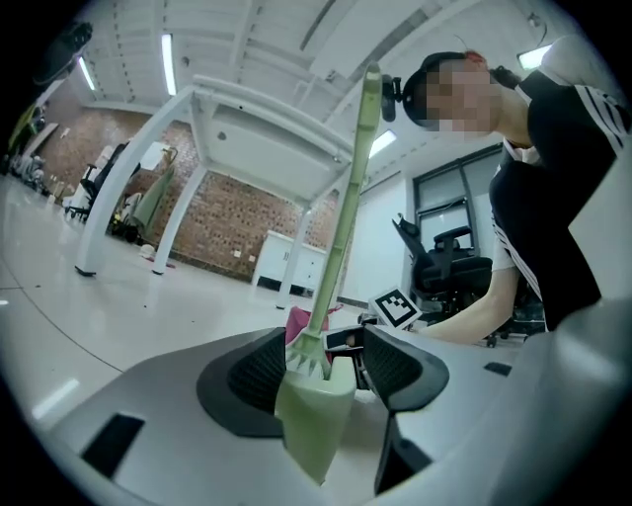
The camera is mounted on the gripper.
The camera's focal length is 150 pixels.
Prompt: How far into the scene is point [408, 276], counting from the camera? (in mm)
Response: 2033 millimeters

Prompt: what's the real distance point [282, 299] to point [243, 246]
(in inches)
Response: 69.8 inches

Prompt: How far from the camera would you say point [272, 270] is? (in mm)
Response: 1991 millimeters

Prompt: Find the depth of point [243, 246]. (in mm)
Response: 2233 millimeters

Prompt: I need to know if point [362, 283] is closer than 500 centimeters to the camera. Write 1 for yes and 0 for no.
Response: 1

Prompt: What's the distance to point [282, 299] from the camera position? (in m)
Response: 0.833 meters

